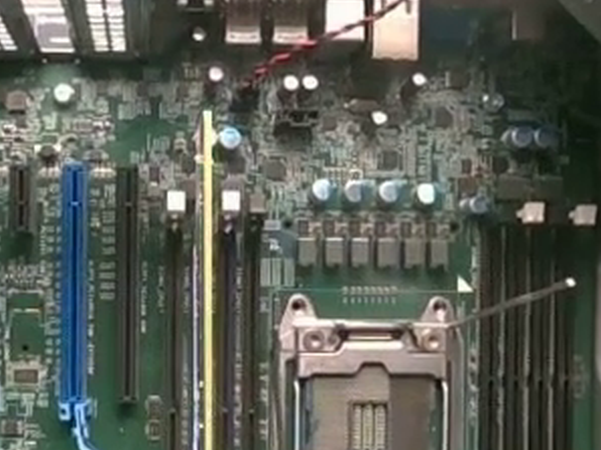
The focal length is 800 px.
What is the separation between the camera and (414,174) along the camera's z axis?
1.082ft

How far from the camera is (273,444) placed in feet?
1.011

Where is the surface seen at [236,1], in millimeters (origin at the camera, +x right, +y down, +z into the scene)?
(-24, -83, 302)

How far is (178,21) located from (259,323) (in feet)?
0.395

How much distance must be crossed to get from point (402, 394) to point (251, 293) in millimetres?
72

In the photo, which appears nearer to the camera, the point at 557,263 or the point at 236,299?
the point at 236,299

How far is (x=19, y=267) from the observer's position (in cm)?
29.6

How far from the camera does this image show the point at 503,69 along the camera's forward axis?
0.341 metres

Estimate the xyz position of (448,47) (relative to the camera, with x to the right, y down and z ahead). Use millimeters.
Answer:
(57, -70, 337)

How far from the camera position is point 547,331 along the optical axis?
33.4 centimetres

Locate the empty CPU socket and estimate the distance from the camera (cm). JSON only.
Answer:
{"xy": [366, 424], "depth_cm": 31.5}

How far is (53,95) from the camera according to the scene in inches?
12.00

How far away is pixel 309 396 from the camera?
0.311 m

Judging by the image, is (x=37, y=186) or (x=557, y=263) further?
(x=557, y=263)

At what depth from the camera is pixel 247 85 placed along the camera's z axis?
11.80 inches

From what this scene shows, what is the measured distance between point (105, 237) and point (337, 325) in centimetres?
9.7

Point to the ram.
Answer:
(210,323)

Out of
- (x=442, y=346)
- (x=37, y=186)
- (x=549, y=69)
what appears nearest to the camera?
(x=37, y=186)

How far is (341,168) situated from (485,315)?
78 mm
